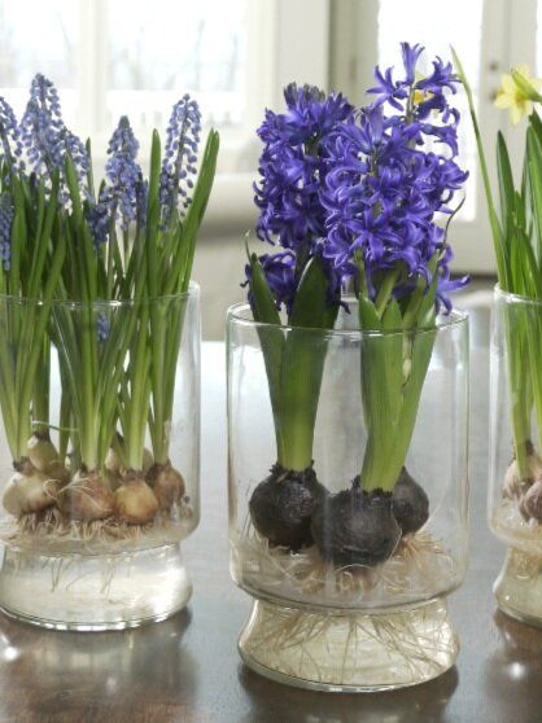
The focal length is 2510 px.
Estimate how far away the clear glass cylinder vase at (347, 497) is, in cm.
161.1
